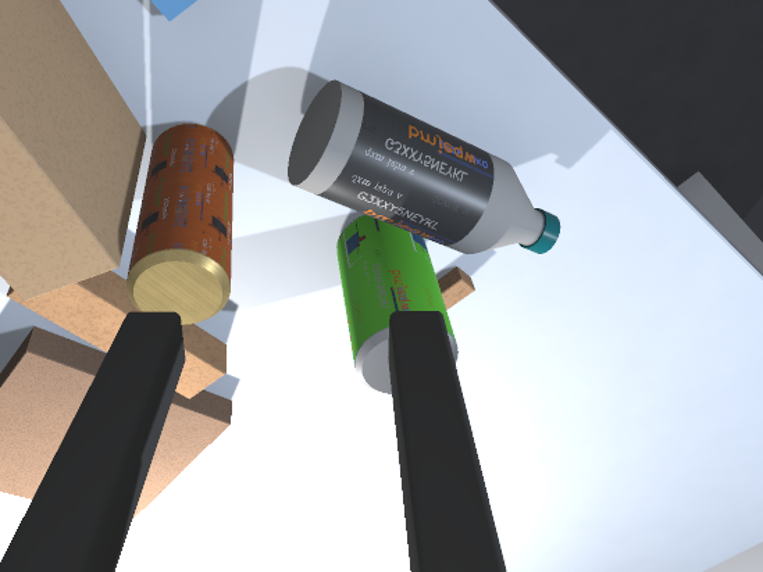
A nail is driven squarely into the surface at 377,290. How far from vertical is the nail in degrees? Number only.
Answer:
90
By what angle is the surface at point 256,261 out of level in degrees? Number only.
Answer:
0
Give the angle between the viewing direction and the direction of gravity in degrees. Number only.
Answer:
44
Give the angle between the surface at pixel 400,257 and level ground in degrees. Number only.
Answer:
90
